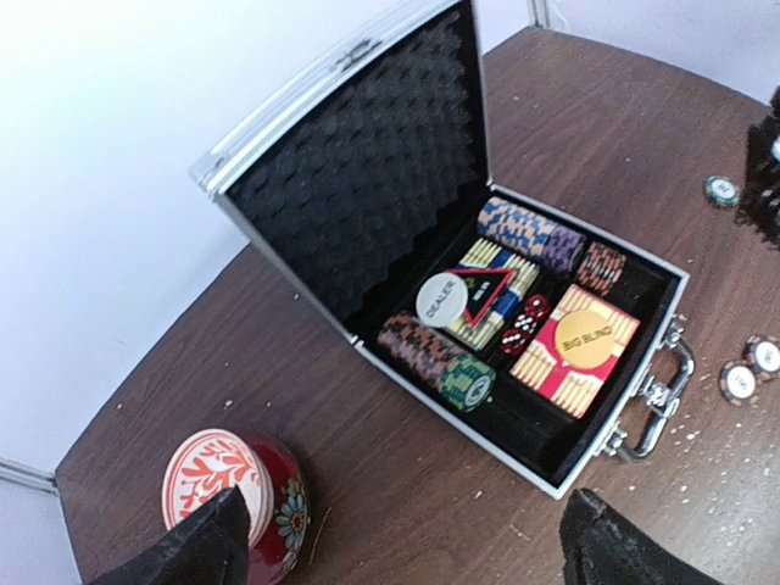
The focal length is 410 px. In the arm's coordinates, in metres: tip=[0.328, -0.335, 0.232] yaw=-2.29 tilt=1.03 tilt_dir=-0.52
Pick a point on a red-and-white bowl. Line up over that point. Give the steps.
Red-and-white bowl: pixel (210, 460)
Spot straight below the gripper: (497, 529)
Error right in the picture ≈ -0.244 m
Error up in the picture ≈ 0.051 m
Picture right, in the arm's axes = (cos(yaw), sin(yaw)) = (cos(-2.29), sin(-2.29)) = (-0.659, -0.752)
Picture up, in the arm's axes = (-sin(yaw), cos(yaw)) = (0.752, -0.659)
Move = error right × picture right + error up × picture up = -0.244 × (-0.659, -0.752) + 0.051 × (0.752, -0.659) = (0.199, 0.150) m
New position = tip + move = (0.328, -0.335) + (0.199, 0.150) = (0.527, -0.185) m
Distance to move = √(0.199² + 0.150²) = 0.249 m
Already lined up (within 0.02 m)? 0.249 ≥ 0.02, so no
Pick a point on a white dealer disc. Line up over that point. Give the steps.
White dealer disc: pixel (441, 299)
Spot straight below the gripper: (497, 529)
Error right in the picture ≈ -0.027 m
Error up in the picture ≈ 0.182 m
Picture right, in the arm's axes = (cos(yaw), sin(yaw)) = (cos(-2.29), sin(-2.29)) = (-0.659, -0.752)
Picture up, in the arm's axes = (-sin(yaw), cos(yaw)) = (0.752, -0.659)
Move = error right × picture right + error up × picture up = -0.027 × (-0.659, -0.752) + 0.182 × (0.752, -0.659) = (0.155, -0.100) m
New position = tip + move = (0.328, -0.335) + (0.155, -0.100) = (0.483, -0.435) m
Distance to move = √(0.155² + (-0.100)²) = 0.184 m
Already lined up (within 0.02 m)? 0.184 ≥ 0.02, so no
